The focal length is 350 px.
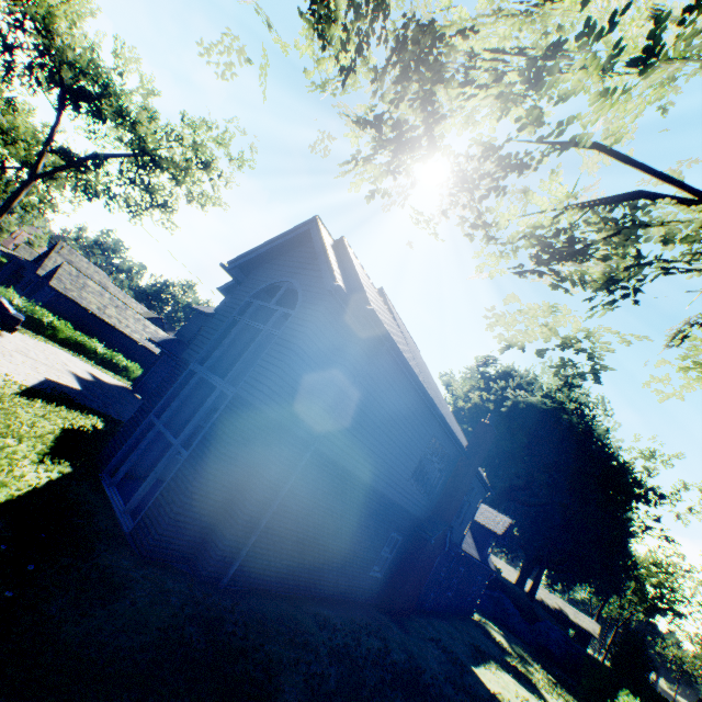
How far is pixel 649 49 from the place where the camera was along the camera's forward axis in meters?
1.66

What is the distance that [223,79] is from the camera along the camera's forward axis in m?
5.70

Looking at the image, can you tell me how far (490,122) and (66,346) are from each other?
35.5 m

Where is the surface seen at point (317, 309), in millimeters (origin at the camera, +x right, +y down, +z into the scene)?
(-821, -1009, 8609)

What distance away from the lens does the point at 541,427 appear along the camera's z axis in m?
45.2

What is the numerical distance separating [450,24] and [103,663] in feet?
26.8

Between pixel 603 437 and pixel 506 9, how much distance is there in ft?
189

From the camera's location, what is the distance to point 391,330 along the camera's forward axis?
33.7 ft

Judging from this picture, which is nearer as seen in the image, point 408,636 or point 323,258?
point 323,258

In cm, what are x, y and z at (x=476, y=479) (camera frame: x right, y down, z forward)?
(650, 667, 1816)

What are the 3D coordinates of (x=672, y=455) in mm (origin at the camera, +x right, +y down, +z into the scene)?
(31815, 10352, 34688)

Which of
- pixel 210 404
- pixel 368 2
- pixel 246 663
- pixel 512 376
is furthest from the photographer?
pixel 512 376

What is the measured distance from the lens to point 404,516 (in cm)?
1323

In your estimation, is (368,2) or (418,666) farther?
(418,666)

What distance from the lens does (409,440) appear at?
12070 millimetres

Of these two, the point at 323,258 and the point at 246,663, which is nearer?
the point at 246,663

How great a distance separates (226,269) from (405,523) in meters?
11.3

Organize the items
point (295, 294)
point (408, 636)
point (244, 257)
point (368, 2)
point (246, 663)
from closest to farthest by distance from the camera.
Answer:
point (368, 2) < point (246, 663) < point (295, 294) < point (244, 257) < point (408, 636)

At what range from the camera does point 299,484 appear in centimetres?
868

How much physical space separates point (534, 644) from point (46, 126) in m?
79.4

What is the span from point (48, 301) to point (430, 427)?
32.9 m

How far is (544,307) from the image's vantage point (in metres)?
3.21

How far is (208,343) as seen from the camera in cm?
1012
